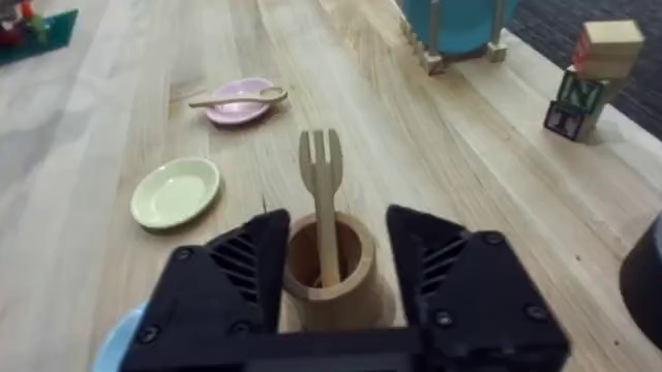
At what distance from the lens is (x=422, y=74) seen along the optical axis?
39.7cm

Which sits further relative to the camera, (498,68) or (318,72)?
(318,72)

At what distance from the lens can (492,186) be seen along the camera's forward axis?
0.955ft

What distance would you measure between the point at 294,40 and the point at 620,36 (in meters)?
0.35

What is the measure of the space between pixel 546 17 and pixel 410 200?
201.1cm

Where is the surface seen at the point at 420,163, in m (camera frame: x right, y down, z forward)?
(0.071, -0.014, 0.317)

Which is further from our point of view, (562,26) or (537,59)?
(562,26)

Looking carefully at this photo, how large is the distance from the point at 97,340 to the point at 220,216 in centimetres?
11.8

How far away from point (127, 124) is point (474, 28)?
0.38 m

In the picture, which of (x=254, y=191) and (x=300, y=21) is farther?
(x=300, y=21)

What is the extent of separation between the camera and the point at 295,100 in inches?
15.72

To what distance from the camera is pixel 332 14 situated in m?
0.51

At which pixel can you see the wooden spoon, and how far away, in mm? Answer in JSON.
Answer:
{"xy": [233, 98], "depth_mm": 396}

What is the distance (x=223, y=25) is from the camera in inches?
21.33

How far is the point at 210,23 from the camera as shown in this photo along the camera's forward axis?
55.3 centimetres

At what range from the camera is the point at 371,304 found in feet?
0.74

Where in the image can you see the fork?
(323,191)

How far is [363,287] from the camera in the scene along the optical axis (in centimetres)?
20.6

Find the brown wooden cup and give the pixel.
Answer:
[356,271]

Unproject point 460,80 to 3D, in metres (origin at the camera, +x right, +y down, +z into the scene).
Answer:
(0.126, -0.102, 0.382)
